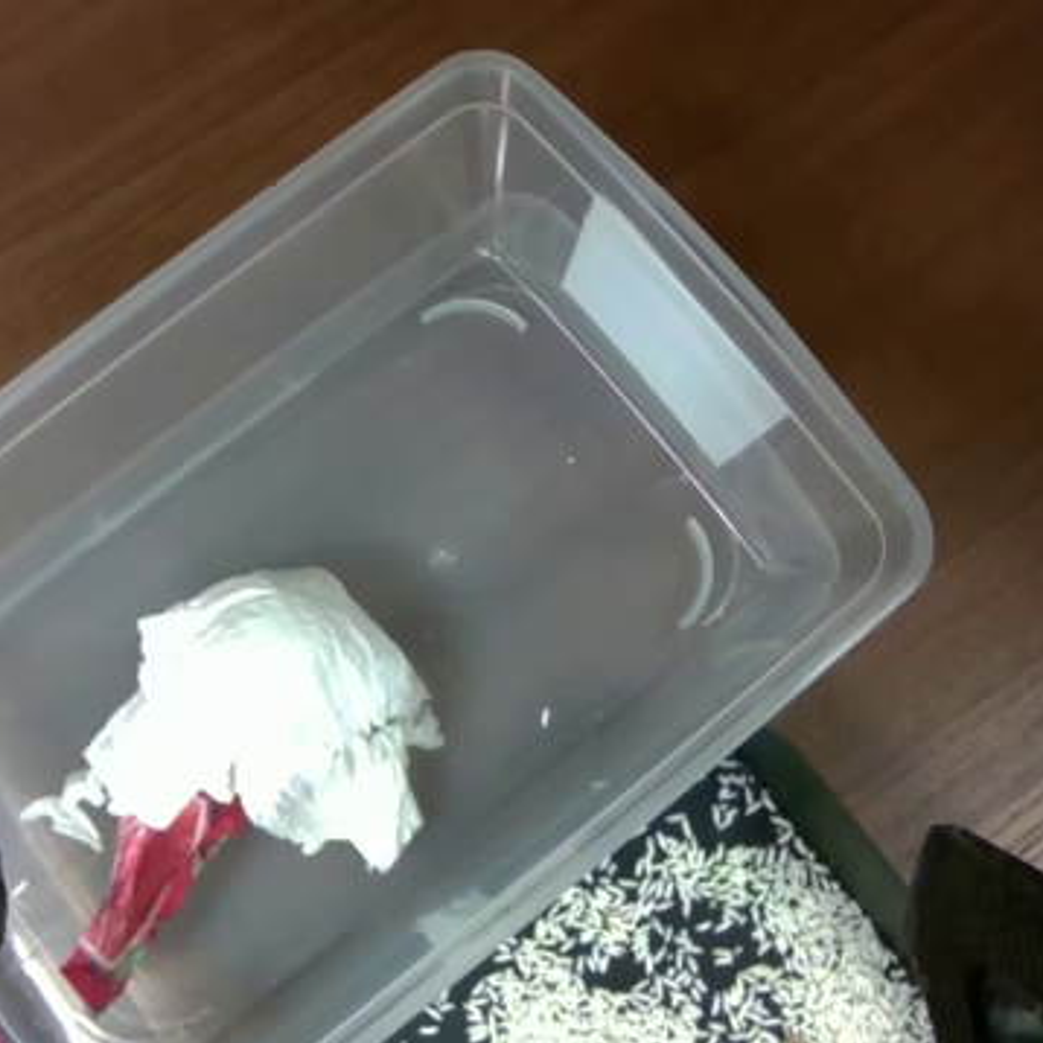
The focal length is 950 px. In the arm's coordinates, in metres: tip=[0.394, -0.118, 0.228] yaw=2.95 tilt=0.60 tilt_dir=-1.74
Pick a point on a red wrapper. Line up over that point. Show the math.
Red wrapper: at (161, 857)
Going straight down, the gripper lands at: (467, 740)
Gap right in the picture: about -0.098 m
Gap up in the picture: about -0.036 m
Picture right, in the arm's axes = (cos(yaw), sin(yaw)) = (cos(2.95), sin(2.95)) = (-0.982, 0.190)
Picture up, in the arm's axes = (-sin(yaw), cos(yaw)) = (-0.190, -0.982)
Move = gap right * picture right + gap up * picture up = -0.098 * (-0.982, 0.190) + (-0.036) * (-0.190, -0.982) = (0.103, 0.017) m
Goal = tip + move = (0.394, -0.118) + (0.103, 0.017) = (0.497, -0.101) m
Distance to move = sqrt(0.103^2 + 0.017^2) = 0.104 m
Lined up before the move (within 0.02 m)? 0.104 >= 0.02, so no
